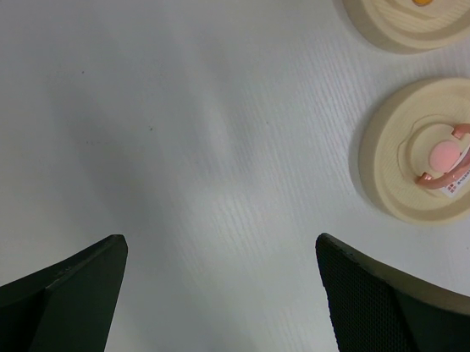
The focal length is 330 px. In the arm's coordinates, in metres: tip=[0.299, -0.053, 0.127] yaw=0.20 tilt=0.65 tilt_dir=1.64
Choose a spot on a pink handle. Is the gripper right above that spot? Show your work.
Pink handle: at (427, 182)
Spot straight below the gripper: (206, 193)
Gap right in the picture ≈ 0.169 m
Gap up in the picture ≈ 0.008 m
Picture right, in the arm's axes = (cos(yaw), sin(yaw)) = (cos(0.20), sin(0.20)) = (0.980, 0.199)
Picture up, in the arm's axes = (-sin(yaw), cos(yaw)) = (-0.199, 0.980)
Move = gap right × picture right + gap up × picture up = 0.169 × (0.980, 0.199) + 0.008 × (-0.199, 0.980) = (0.164, 0.041) m
Goal = tip + move = (0.299, -0.053) + (0.164, 0.041) = (0.463, -0.012) m
Distance to move = √(0.164² + 0.041²) = 0.169 m
Lined up (within 0.02 m)? 0.169 ≥ 0.02, so no
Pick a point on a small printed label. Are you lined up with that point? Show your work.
Small printed label: at (453, 189)
Spot straight below the gripper: (206, 193)
Gap right in the picture ≈ 0.195 m
Gap up in the picture ≈ 0.001 m
Picture right, in the arm's axes = (cos(yaw), sin(yaw)) = (cos(0.20), sin(0.20)) = (0.980, 0.199)
Picture up, in the arm's axes = (-sin(yaw), cos(yaw)) = (-0.199, 0.980)
Move = gap right × picture right + gap up × picture up = 0.195 × (0.980, 0.199) + 0.001 × (-0.199, 0.980) = (0.191, 0.040) m
Goal = tip + move = (0.299, -0.053) + (0.191, 0.040) = (0.490, -0.013) m
Distance to move = √(0.191² + 0.040²) = 0.195 m
Lined up (within 0.02 m)? 0.195 ≥ 0.02, so no
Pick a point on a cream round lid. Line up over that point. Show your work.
Cream round lid: at (421, 146)
Spot straight below the gripper: (206, 193)
Gap right in the picture ≈ 0.163 m
Gap up in the picture ≈ 0.034 m
Picture right, in the arm's axes = (cos(yaw), sin(yaw)) = (cos(0.20), sin(0.20)) = (0.980, 0.199)
Picture up, in the arm's axes = (-sin(yaw), cos(yaw)) = (-0.199, 0.980)
Move = gap right × picture right + gap up × picture up = 0.163 × (0.980, 0.199) + 0.034 × (-0.199, 0.980) = (0.153, 0.066) m
Goal = tip + move = (0.299, -0.053) + (0.153, 0.066) = (0.452, 0.013) m
Distance to move = √(0.153² + 0.066²) = 0.167 m
Lined up already (within 0.02 m)? 0.167 ≥ 0.02, so no
